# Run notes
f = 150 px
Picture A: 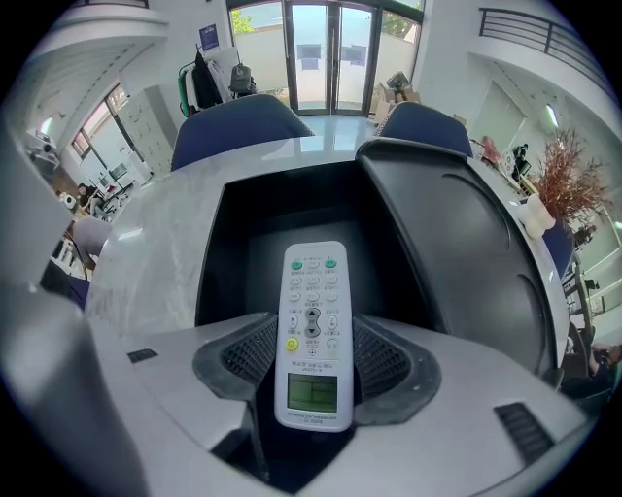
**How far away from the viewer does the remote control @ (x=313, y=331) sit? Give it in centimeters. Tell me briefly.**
The remote control @ (x=313, y=331) sits about 9.6 cm away.

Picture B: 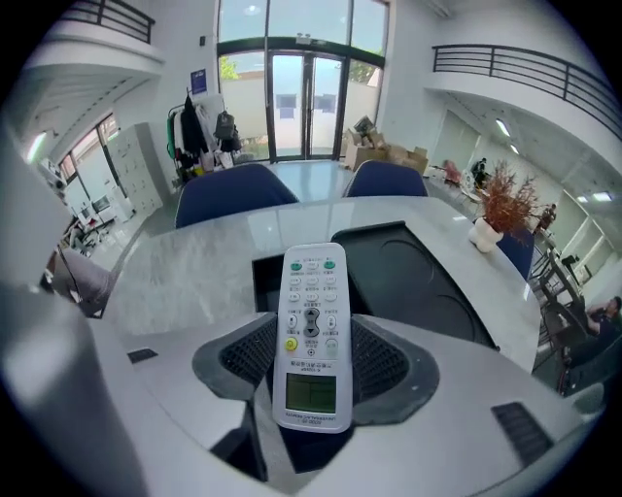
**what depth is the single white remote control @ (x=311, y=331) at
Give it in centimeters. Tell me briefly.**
Around 9.4 cm.

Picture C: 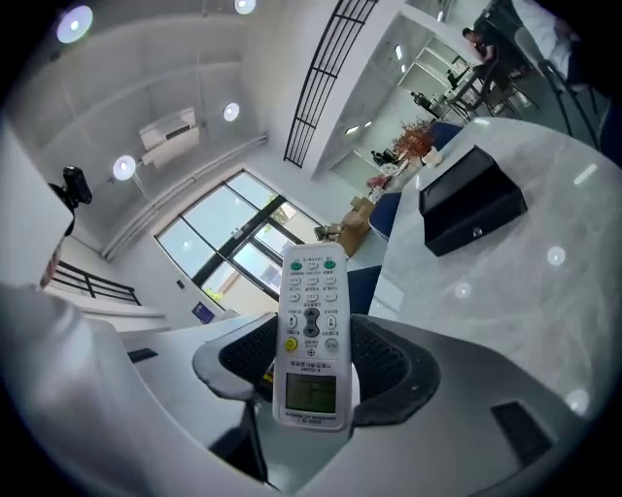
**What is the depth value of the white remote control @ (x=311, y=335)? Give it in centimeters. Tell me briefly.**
Its depth is about 8.1 cm.

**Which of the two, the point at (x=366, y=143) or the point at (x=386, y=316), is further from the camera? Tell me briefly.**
The point at (x=366, y=143) is the farther one.

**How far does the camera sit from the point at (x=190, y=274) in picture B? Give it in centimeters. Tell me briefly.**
23.2 cm.

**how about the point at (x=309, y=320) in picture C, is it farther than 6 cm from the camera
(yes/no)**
yes

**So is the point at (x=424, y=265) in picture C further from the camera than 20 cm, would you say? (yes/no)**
yes

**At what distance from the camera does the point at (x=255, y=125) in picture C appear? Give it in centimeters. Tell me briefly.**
403.1 cm or so.

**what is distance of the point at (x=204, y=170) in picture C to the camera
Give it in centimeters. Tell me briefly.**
It's roughly 335.6 cm from the lens.

